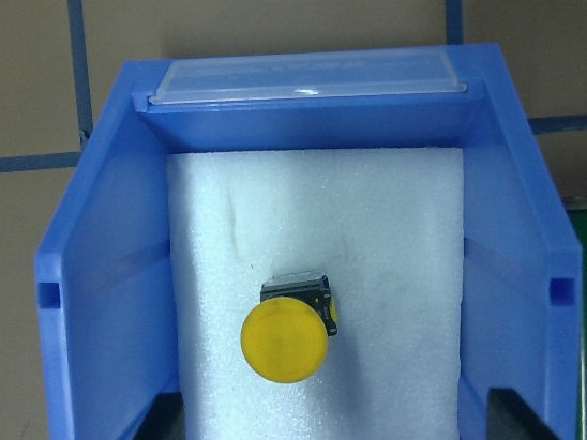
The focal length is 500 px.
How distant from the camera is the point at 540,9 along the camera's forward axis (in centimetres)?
29.8

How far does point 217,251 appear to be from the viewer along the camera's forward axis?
292 mm

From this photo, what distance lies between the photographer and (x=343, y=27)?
0.308m

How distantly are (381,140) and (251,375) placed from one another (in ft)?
0.515

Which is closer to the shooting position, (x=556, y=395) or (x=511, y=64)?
(x=556, y=395)

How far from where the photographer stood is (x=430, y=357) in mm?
286

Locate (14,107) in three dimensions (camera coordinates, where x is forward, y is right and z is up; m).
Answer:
(0.329, -0.185, 0.074)

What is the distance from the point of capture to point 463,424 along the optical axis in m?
0.279

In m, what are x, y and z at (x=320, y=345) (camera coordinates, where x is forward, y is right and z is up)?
(0.213, 0.012, -0.054)

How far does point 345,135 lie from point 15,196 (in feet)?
0.743

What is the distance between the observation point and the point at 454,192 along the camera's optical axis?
27.7 centimetres

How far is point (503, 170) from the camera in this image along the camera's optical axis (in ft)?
0.704

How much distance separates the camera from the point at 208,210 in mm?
291

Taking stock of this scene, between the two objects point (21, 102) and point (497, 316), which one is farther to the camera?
point (21, 102)

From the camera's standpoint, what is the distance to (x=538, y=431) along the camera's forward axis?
0.387 feet

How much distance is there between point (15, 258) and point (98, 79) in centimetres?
13.4

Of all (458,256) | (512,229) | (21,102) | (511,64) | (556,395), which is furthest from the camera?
(21,102)

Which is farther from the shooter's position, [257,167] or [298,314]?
[257,167]

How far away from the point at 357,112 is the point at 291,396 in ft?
0.553

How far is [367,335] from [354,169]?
0.096 metres

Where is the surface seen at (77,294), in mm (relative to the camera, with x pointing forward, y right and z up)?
(202, -88, -31)

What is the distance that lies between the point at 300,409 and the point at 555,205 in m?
0.186

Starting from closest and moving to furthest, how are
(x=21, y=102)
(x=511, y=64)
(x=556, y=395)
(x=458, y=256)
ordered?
1. (x=556, y=395)
2. (x=458, y=256)
3. (x=511, y=64)
4. (x=21, y=102)
